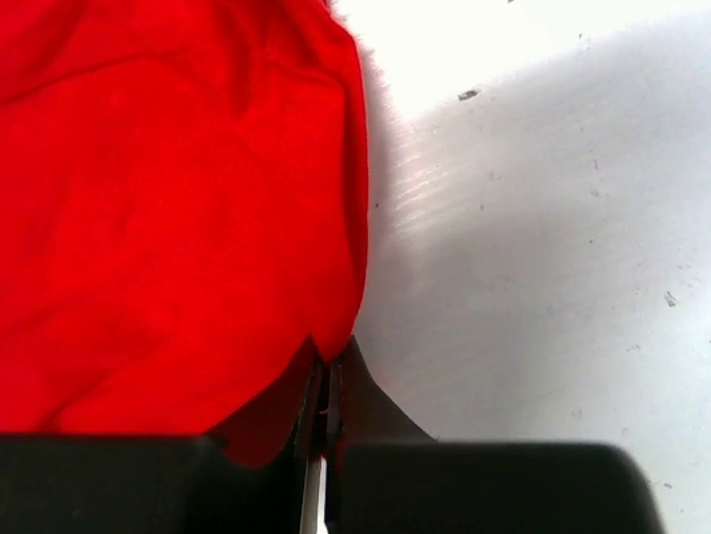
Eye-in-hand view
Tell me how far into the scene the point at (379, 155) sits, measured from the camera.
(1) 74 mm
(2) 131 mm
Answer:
2
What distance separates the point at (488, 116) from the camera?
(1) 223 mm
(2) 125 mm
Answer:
2
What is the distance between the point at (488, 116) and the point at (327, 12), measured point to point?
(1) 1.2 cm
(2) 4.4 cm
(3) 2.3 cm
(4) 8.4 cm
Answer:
2
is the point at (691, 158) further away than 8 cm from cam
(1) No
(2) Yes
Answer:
2
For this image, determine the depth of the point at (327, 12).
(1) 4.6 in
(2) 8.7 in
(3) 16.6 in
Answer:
1
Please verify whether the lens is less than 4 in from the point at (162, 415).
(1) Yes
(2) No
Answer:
2
